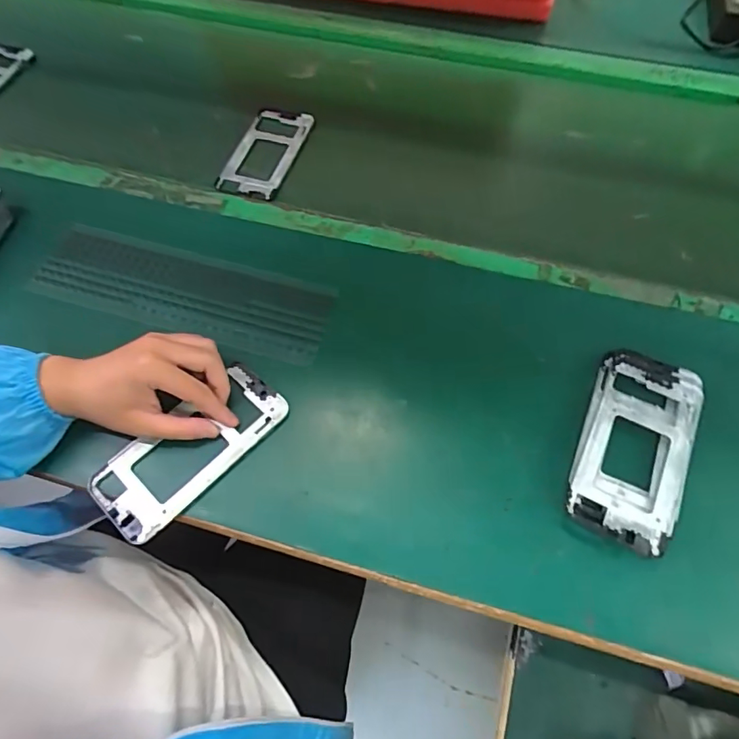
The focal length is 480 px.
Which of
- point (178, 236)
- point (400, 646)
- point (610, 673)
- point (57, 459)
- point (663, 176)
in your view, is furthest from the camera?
point (400, 646)

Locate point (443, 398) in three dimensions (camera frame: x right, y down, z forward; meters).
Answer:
(0.068, 0.026, 0.437)

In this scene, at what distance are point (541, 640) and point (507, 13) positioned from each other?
84.7 cm

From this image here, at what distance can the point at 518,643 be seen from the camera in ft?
1.521

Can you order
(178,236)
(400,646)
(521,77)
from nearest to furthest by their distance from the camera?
(178,236) → (521,77) → (400,646)

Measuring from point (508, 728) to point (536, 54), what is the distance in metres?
0.822

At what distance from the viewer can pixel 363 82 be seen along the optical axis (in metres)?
0.699

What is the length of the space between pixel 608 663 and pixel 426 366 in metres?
0.328

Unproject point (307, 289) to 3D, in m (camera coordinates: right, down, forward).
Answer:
(-0.063, -0.081, 0.491)

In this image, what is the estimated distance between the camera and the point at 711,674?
32.8 centimetres

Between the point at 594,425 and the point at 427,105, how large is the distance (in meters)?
0.522

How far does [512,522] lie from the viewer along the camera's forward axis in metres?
0.375

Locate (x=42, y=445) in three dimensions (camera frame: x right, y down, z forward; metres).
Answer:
(-0.265, 0.061, 0.390)

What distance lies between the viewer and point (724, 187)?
0.561 m

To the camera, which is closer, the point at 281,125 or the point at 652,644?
the point at 652,644

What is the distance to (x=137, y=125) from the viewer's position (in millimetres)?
691

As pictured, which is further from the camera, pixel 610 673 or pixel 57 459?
pixel 610 673

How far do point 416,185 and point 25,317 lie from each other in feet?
1.608

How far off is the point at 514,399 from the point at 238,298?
282 mm

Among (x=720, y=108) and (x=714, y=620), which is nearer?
(x=714, y=620)

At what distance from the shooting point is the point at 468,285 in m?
0.482

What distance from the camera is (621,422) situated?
15.95 inches

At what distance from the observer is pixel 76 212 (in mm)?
544
